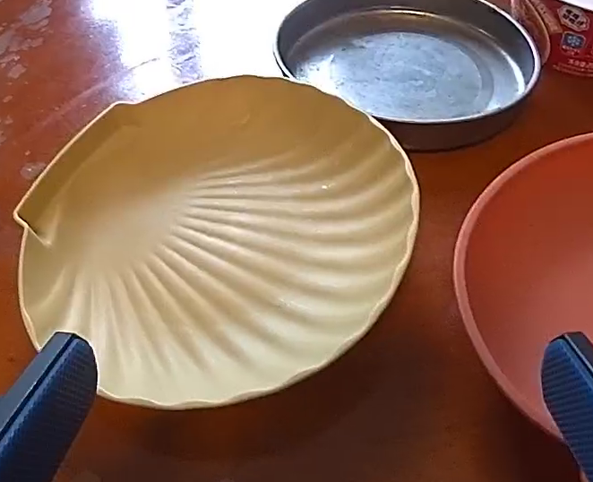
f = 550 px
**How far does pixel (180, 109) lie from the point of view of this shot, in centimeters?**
~23.2 centimeters

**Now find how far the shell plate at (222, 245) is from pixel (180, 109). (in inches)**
~2.7 inches

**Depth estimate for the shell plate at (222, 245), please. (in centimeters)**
~20.3 centimeters

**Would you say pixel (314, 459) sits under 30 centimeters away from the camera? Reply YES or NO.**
YES

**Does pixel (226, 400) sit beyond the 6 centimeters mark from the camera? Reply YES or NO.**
YES

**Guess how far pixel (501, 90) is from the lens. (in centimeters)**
~26.4 centimeters

